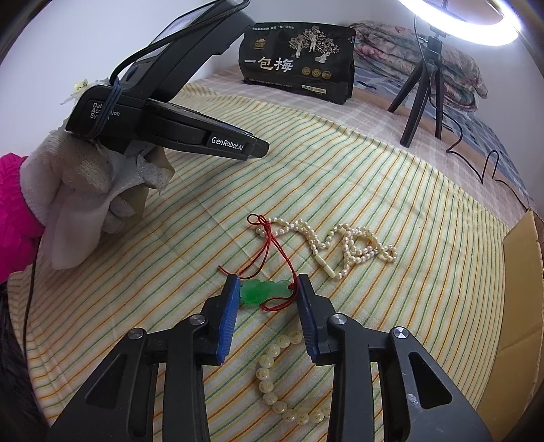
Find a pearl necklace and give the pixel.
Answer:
[340, 241]

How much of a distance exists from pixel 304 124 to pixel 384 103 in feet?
0.870

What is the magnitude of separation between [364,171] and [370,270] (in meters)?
0.108

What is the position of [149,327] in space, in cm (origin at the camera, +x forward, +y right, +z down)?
(10.6, -7.5, 6.4)

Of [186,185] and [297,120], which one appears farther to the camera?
[297,120]

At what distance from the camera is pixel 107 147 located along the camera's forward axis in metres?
0.076

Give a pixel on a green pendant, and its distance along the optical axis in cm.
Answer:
[259,291], 11.8 cm

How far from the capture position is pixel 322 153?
0.203 m

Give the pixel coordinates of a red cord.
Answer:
(267, 226)

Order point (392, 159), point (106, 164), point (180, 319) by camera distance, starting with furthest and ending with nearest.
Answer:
point (392, 159)
point (180, 319)
point (106, 164)

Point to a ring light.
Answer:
[458, 23]

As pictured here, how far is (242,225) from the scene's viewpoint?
0.150 m

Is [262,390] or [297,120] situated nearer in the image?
[262,390]

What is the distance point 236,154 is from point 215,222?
0.052 m

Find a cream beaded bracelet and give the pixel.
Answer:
[269,385]

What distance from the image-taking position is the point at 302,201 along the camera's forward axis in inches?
6.42

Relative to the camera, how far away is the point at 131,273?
12.8 centimetres

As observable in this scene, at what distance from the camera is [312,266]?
13.0cm

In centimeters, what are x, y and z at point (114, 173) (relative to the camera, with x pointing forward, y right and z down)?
(9.0, -8.5, -2.9)

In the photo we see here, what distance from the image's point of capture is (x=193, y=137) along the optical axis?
0.099 meters

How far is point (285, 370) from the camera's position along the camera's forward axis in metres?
0.093

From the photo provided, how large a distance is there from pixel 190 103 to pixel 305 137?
220mm
